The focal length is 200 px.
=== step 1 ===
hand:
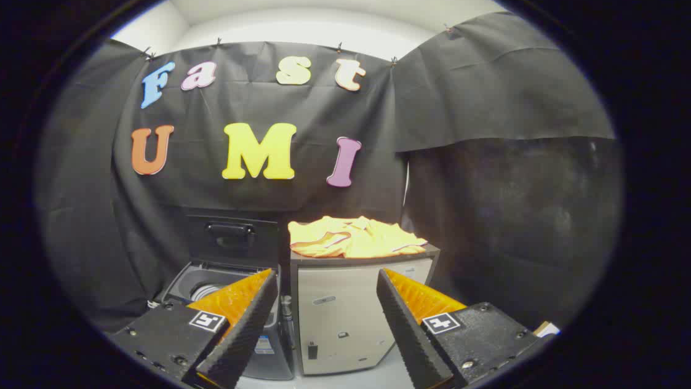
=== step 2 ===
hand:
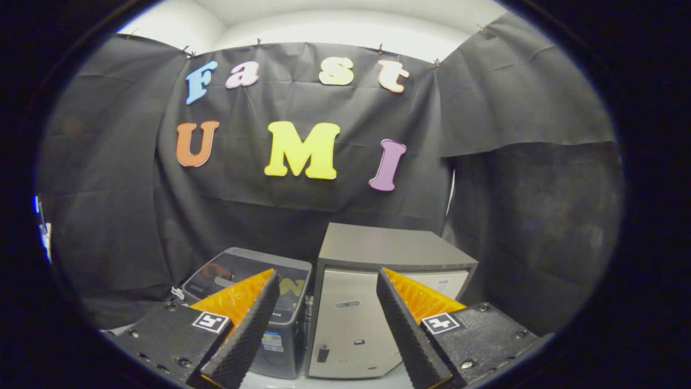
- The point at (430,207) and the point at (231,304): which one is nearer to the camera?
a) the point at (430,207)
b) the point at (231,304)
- b
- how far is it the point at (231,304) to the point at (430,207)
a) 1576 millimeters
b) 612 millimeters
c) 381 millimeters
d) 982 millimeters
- d
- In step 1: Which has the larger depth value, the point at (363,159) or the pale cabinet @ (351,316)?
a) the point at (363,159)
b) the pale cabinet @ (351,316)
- a
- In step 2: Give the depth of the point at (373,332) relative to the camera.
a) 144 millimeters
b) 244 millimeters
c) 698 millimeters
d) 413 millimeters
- d
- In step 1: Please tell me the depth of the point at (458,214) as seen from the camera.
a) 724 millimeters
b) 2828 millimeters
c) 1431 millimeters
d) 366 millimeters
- a
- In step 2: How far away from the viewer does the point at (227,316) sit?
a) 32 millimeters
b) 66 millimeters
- b
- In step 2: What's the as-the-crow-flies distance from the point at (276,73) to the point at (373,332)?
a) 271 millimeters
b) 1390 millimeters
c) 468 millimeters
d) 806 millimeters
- b
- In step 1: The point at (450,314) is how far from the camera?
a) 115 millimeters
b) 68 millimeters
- b
